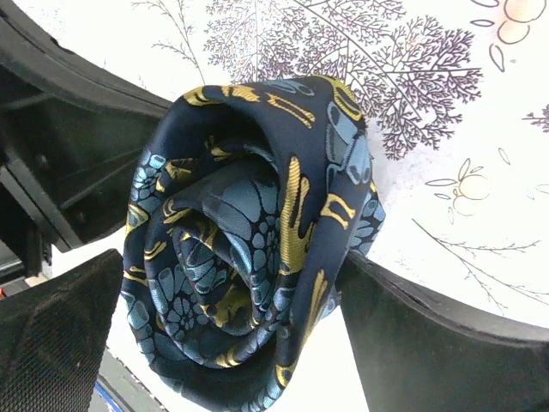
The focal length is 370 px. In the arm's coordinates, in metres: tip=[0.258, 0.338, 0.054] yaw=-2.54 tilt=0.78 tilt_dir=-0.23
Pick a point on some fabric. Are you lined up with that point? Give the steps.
Fabric: at (253, 205)
Where the gripper would land, going straight down: (228, 255)
Gap right in the image ≈ 0.024 m
Gap up in the image ≈ 0.031 m
Image right, in the arm's axes = (cos(yaw), sin(yaw)) = (cos(-2.54), sin(-2.54)) = (-0.824, -0.566)
Image up, in the arm's axes = (-sin(yaw), cos(yaw)) = (0.566, -0.824)
Move = gap right × image right + gap up × image up = 0.024 × (-0.824, -0.566) + 0.031 × (0.566, -0.824) = (-0.002, -0.039) m
Target = tip + move = (0.258, 0.338) + (-0.002, -0.039) = (0.256, 0.299) m
Length of the move = √((-0.002)² + (-0.039)²) = 0.039 m
Lined up (within 0.02 m)? 0.039 ≥ 0.02, so no
